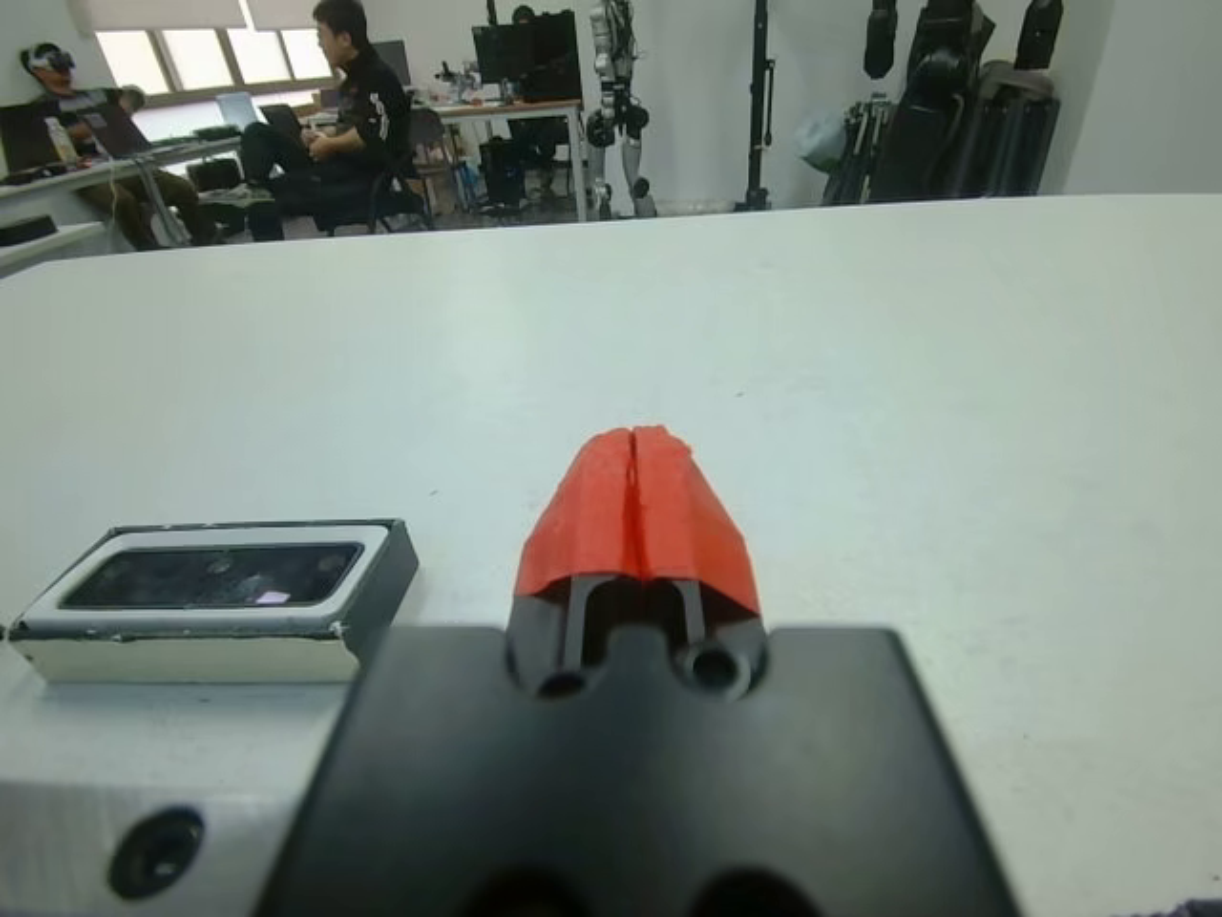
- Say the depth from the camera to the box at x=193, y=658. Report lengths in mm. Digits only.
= 155
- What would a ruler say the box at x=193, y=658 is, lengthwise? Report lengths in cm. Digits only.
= 10.5
